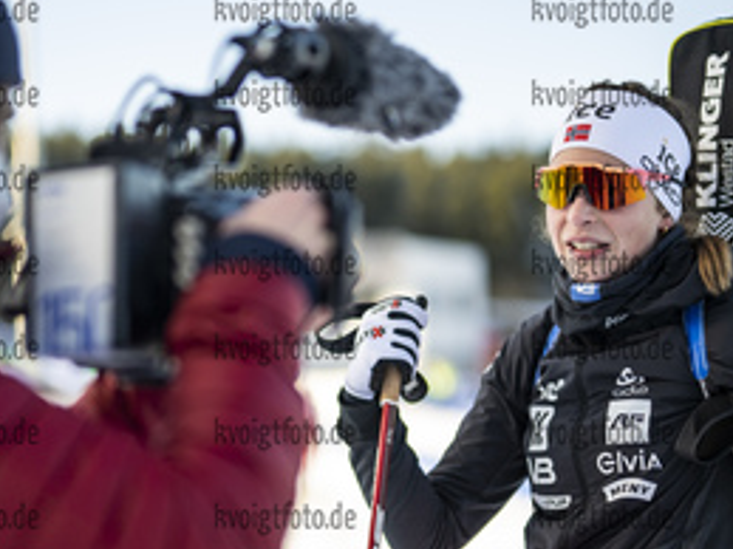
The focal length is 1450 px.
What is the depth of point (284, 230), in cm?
110.0
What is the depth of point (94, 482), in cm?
97.8
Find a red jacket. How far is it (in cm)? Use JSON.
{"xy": [80, 457], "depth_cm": 98.4}
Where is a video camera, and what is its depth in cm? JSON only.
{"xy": [174, 199], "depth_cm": 112.7}
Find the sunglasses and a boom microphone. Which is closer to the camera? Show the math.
Sunglasses: at (595, 185), depth ≈ 184.2 cm
Boom microphone: at (355, 77), depth ≈ 119.6 cm
Comparison: 119.6 < 184.2
Answer: boom microphone
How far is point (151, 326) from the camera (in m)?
1.104
